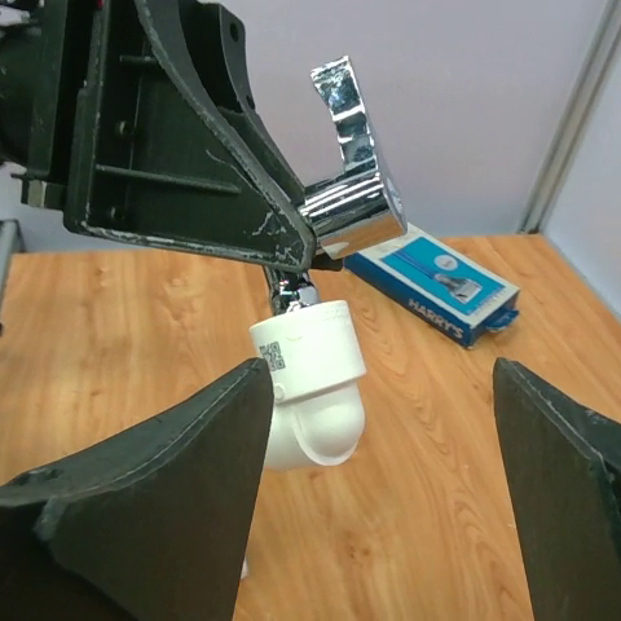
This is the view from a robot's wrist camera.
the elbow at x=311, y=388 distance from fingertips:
44 mm
